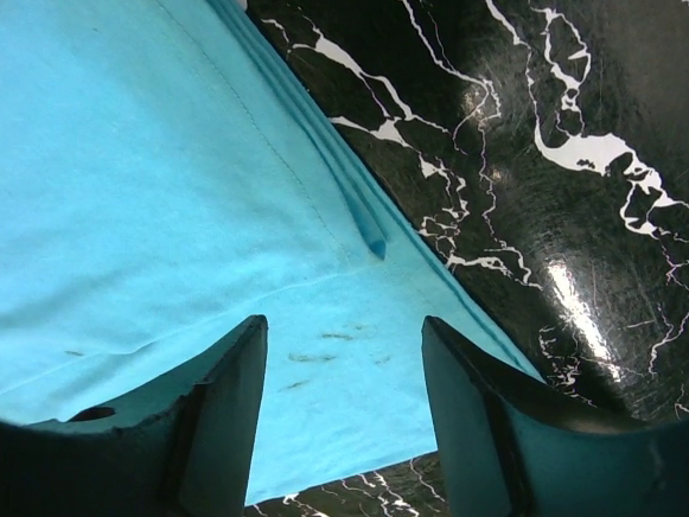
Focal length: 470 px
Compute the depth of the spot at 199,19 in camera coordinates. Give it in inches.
Its depth is about 5.7 inches.

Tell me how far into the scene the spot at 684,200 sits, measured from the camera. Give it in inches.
6.7 inches from the camera.

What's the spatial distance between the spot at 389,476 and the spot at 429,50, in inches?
I'd say 10.5 inches.

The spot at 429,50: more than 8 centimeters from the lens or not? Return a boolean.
true

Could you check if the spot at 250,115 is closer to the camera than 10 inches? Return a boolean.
true

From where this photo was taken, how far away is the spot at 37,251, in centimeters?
20.6 centimeters or so.

